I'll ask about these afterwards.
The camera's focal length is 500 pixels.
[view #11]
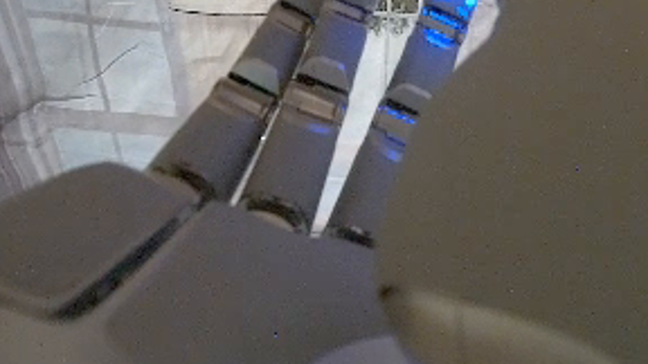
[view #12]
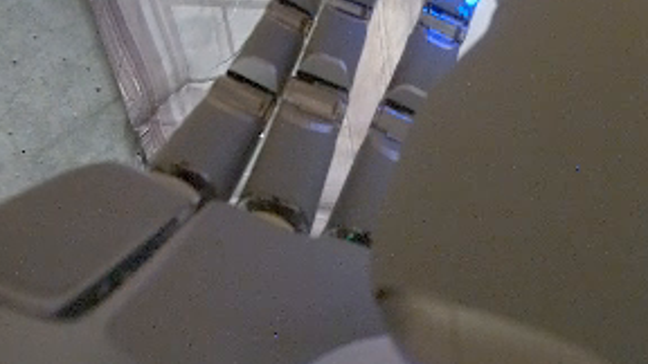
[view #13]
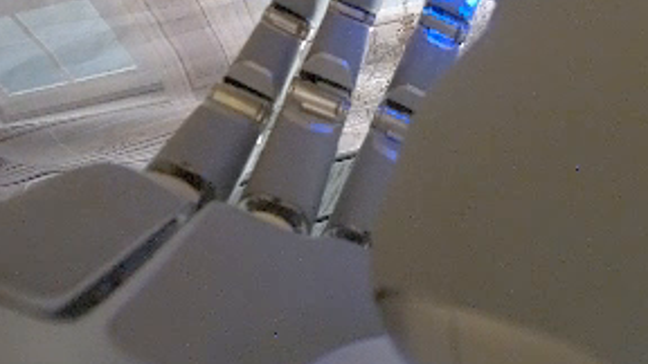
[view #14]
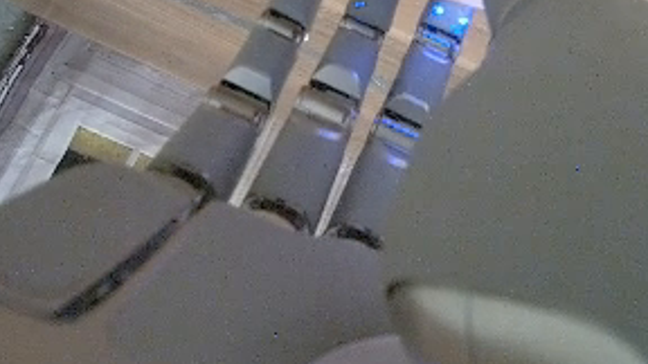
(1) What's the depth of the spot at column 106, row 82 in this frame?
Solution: 68.9 centimetres
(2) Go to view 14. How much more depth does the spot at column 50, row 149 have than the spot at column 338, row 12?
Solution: 36.2 centimetres
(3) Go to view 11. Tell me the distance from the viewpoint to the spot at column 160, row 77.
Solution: 64.7 centimetres
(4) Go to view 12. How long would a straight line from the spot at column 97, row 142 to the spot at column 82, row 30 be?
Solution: 15.8 centimetres
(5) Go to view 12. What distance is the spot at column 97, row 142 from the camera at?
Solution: 82.5 centimetres
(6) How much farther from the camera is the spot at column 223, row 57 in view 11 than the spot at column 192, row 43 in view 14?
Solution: 10.4 centimetres
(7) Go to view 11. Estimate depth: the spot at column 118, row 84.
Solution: 66.4 centimetres
